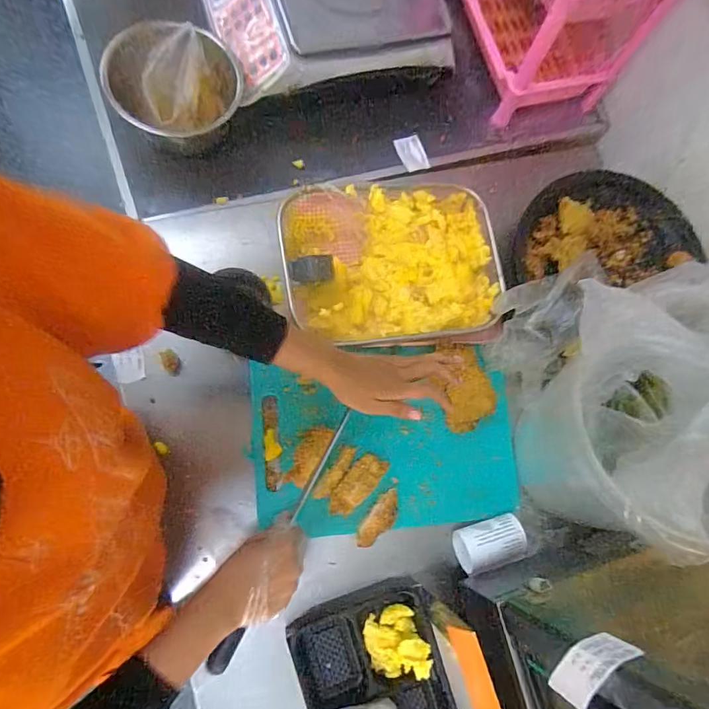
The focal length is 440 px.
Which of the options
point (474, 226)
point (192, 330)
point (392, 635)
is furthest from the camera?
point (474, 226)

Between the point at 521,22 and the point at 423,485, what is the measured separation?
0.80m

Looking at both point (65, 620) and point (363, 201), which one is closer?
point (65, 620)

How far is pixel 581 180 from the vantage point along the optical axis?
683mm

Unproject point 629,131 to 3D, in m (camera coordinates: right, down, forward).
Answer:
(0.470, -0.370, 0.809)

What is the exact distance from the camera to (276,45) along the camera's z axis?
0.69 meters

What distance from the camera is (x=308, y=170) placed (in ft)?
2.38

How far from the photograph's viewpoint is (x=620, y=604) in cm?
40.3

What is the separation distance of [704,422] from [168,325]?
452 millimetres

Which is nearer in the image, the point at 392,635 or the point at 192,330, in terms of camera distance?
the point at 192,330

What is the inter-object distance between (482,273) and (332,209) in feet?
0.73

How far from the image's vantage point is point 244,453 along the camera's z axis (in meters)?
0.56

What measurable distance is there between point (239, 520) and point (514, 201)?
64.4 cm

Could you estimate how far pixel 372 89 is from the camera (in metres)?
0.71

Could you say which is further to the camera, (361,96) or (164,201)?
(164,201)

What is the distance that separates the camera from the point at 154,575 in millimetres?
411

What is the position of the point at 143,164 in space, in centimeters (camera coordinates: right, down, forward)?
(-33.5, -29.0, 75.1)

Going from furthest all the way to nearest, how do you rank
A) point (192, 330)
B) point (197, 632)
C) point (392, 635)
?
point (392, 635), point (192, 330), point (197, 632)

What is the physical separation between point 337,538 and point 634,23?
0.84m

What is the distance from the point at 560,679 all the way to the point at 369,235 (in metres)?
0.55

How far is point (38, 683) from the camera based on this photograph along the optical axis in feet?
0.73

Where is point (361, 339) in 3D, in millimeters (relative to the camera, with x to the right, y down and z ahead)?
(9, -13, 579)

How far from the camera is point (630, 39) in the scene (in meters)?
0.73
